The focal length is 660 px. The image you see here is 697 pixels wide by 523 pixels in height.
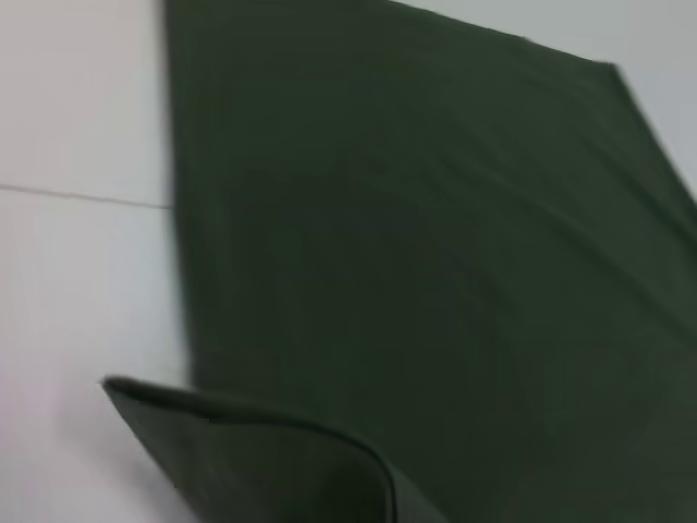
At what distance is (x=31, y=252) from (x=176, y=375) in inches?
3.70

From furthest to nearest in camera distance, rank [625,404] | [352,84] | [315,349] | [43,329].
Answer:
[352,84], [625,404], [315,349], [43,329]

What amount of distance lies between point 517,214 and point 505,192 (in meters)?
0.02

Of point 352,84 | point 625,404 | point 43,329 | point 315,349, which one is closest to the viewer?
point 43,329

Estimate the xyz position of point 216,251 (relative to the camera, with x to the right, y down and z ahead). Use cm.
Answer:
(-7.0, -0.8, 37.2)

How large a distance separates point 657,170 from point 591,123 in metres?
0.08

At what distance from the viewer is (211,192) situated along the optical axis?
1.299 ft

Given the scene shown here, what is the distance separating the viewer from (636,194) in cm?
61.4

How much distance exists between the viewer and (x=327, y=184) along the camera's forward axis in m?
0.44

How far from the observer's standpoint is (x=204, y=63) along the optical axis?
18.17 inches

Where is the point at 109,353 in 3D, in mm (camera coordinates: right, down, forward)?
(-109, 41, 313)

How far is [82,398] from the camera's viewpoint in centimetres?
29.6

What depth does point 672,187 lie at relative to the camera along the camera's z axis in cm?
64.9

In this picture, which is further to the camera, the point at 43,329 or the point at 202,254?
the point at 202,254

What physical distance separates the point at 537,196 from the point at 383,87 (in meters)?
0.15

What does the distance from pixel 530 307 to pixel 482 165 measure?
0.444 feet

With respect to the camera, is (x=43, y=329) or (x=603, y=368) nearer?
(x=43, y=329)

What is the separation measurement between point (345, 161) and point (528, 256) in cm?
15.3

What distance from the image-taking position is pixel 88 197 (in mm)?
361

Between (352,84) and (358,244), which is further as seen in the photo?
(352,84)

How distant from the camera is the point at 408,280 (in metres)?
0.42

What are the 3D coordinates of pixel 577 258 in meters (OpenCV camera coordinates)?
(0.183, -0.006, 0.516)

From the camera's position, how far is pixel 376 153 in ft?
1.59
